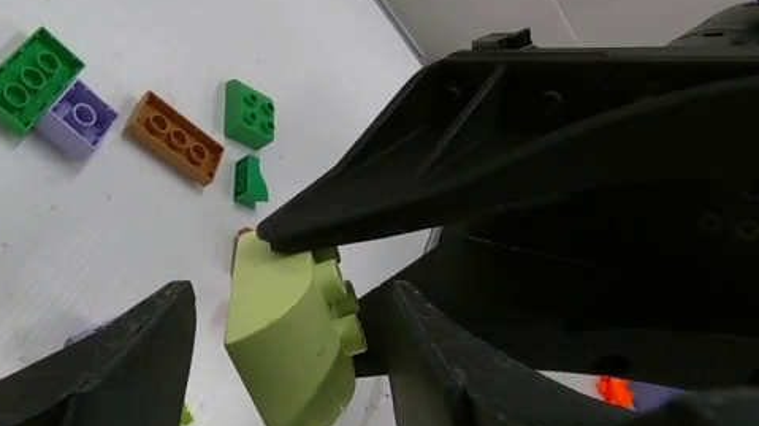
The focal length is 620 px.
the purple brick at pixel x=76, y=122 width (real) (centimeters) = 3
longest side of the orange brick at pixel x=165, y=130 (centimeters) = 7
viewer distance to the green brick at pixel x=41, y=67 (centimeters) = 34
